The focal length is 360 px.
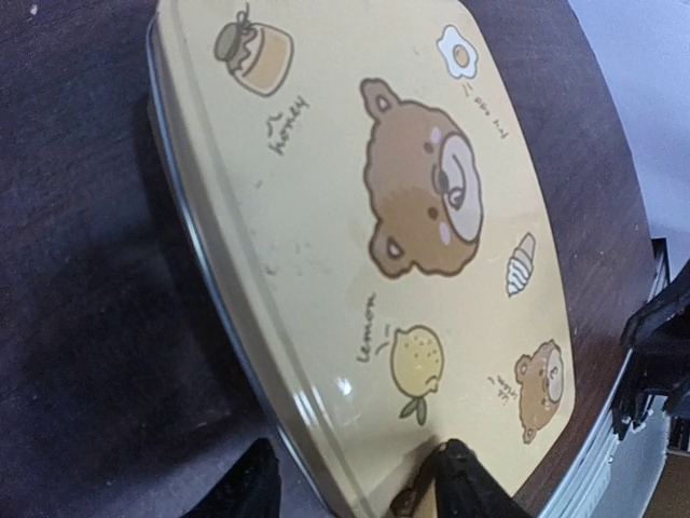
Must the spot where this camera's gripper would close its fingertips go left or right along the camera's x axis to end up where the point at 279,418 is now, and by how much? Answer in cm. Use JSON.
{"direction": "left", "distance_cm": 1.7}

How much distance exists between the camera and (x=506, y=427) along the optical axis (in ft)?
0.37

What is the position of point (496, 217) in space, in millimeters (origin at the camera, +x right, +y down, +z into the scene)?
(46, -17, 111)

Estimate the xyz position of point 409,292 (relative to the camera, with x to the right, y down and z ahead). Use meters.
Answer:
(0.014, 0.006, 0.091)

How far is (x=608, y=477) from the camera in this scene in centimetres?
30.4

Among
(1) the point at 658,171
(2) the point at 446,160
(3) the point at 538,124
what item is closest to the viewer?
(2) the point at 446,160

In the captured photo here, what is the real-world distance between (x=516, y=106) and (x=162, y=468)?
0.27 meters

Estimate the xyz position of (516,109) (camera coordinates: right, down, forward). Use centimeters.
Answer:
(10.9, -10.7, 21.2)

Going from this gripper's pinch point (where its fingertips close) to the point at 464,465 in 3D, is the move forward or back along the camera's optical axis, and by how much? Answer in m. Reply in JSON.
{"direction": "back", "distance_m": 0.017}

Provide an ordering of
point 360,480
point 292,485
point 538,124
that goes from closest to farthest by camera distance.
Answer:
point 360,480 → point 292,485 → point 538,124

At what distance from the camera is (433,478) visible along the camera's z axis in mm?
92

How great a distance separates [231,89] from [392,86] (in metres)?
0.05

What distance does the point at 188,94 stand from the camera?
61mm

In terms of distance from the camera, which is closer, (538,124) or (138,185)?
(138,185)

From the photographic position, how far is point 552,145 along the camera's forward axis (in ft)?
0.77

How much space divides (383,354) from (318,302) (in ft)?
0.07

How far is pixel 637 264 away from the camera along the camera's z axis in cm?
34.6

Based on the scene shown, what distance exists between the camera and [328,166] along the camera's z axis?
3.10 inches

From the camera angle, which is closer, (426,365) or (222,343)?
(426,365)

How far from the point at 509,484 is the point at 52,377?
165 mm

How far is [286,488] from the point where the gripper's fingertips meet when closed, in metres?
0.05

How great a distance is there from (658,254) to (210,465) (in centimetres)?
63.4

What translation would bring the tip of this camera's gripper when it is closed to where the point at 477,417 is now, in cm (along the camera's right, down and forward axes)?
(3.8, -0.6, 1.1)

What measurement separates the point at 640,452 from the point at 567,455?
1.054 ft

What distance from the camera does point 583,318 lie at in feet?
0.82

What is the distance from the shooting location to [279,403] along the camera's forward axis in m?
0.07
